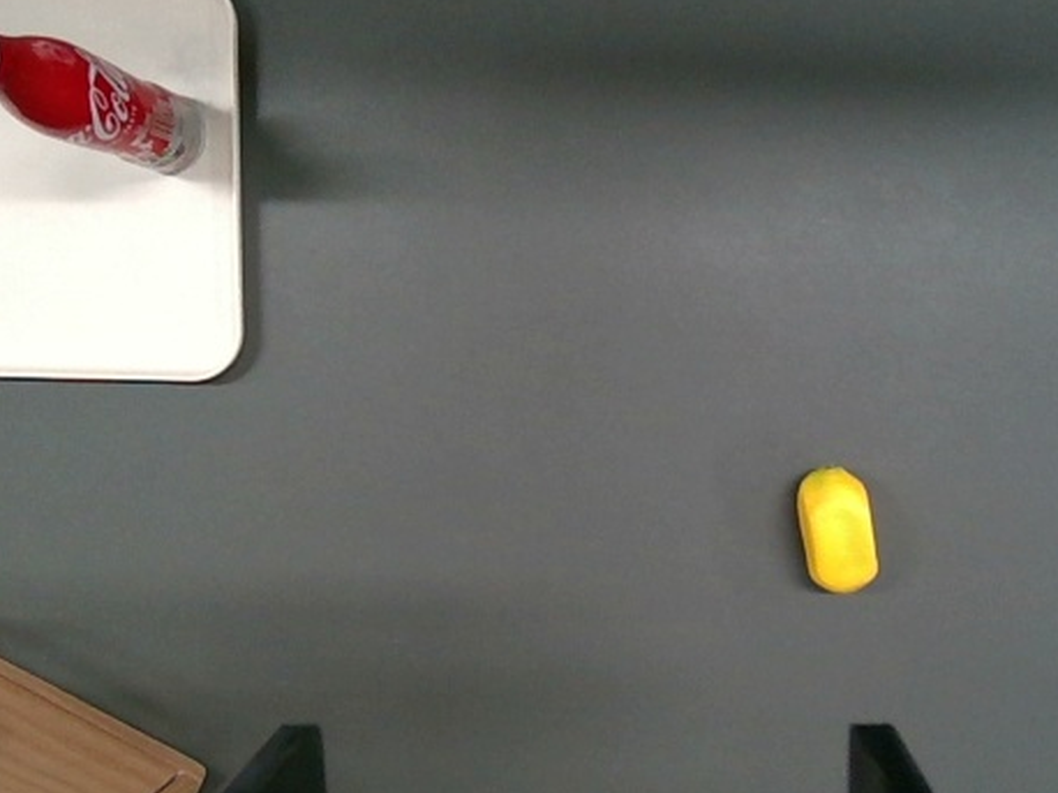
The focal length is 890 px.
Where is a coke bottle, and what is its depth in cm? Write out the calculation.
Location: (58, 84)
Edge pixels: (32, 125), (72, 44)
Apparent size = √((72 − 32)² + (125 − 44)²) = 90 px
Actual size ≈ 4.8 cm
Distance = focal length × actual size / apparent size = 890 × 4.8 / 90 = 47.5 cm
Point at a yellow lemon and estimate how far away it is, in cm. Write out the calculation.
Location: (837, 530)
Edge pixels: (824, 468), (849, 593)
Apparent size = √((849 − 824)² + (593 − 468)²) = 127 px
Actual size ≈ 8.1 cm
Distance = focal length × actual size / apparent size = 890 × 8.1 / 127 = 56.8 cm
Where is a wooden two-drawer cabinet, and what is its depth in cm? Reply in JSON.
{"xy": [19, 780], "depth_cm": 53.5}
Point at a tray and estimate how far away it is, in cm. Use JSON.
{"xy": [45, 248], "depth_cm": 59.9}
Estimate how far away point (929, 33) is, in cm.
56.9
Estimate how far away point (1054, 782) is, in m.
0.616
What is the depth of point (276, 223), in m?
0.593
